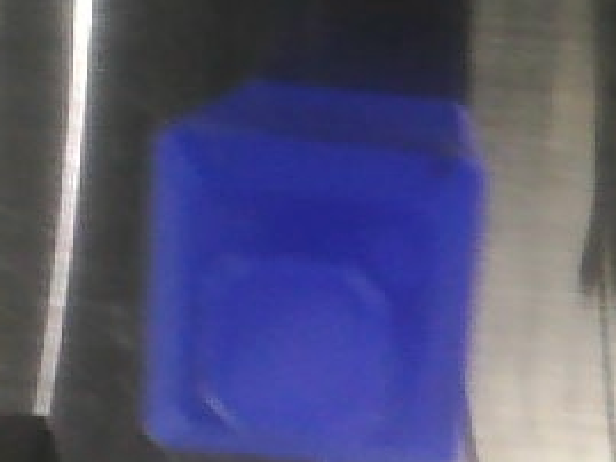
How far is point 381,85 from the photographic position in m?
0.219

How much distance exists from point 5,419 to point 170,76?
12.6cm

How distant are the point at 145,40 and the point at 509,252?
8.3 cm

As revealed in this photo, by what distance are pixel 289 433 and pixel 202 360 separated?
0.016m

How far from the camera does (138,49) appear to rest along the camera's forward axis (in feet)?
0.735

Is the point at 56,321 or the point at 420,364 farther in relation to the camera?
the point at 56,321

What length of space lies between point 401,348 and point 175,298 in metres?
0.031

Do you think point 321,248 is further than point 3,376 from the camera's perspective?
No

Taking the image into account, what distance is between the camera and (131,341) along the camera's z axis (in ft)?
0.763

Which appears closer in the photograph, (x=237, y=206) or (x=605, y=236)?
(x=237, y=206)

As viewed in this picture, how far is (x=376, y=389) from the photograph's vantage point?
153mm

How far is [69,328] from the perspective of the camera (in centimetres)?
23.4

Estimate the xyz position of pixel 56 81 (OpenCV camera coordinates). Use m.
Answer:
(-0.050, -0.030, 0.226)

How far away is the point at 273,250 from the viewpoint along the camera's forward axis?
0.151m

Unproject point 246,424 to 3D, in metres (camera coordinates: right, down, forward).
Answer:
(-0.008, 0.026, 0.156)

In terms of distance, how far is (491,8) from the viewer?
215 mm

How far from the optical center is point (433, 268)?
0.150 metres

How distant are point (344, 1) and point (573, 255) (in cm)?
6.7

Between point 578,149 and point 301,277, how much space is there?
3.49 inches

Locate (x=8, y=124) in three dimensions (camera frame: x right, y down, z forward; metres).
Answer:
(-0.059, -0.021, 0.229)

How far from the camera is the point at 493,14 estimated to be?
215 millimetres
